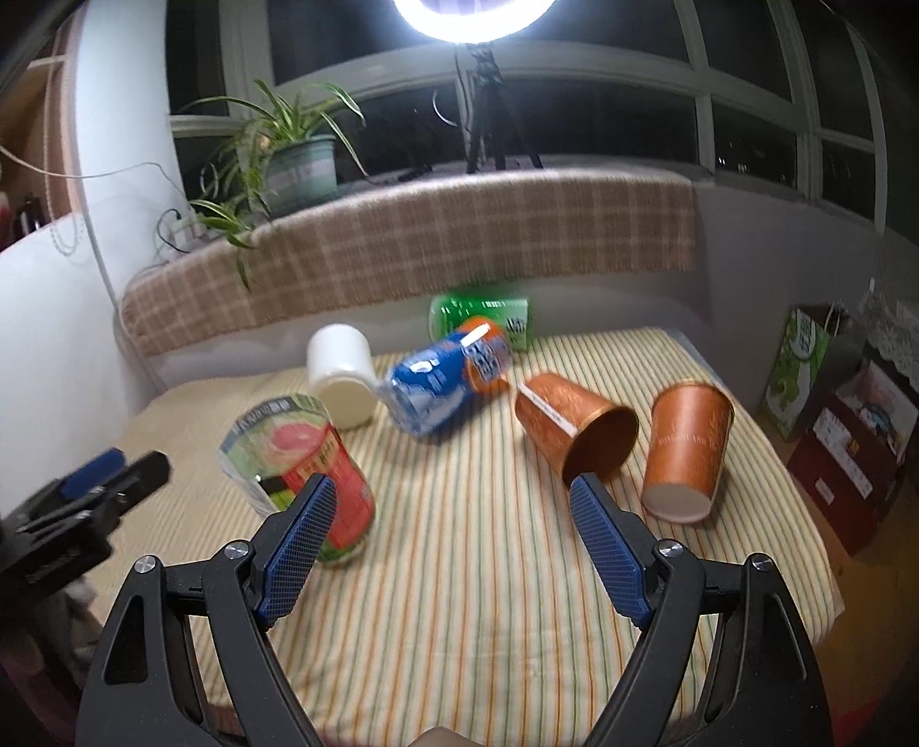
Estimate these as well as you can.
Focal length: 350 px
1. Moving rightward in the image from the plaid-covered ledge at <401, 246>, is the gripper heading away from or toward the orange paper cup at <574, 425>?
Toward.
2. If this photo were mirrored horizontally, would the potted plant at <293, 167> appear to the right or left of the orange paper cup at <574, 425>?
Right.
3. Suppose the image were accidentally flipped top-to-bottom. On which side of centre would the potted plant at <293, 167> then be, left or right?
Left.
4. Plotting raw top-origin pixel (x, y) centers on a standard y-up chart, which point sits nearer the chart's bottom, the white cup at <341, 377> or the potted plant at <293, 167>?
The potted plant.
5. If a function returns true when its first argument is nearer the camera, does `check(the plaid-covered ledge at <401, 246>, the orange paper cup at <574, 425>)` return true?
No.
6. If someone viewed this photo upside down, would the potted plant at <293, 167> look lower than the white cup at <341, 377> to them?
Yes.
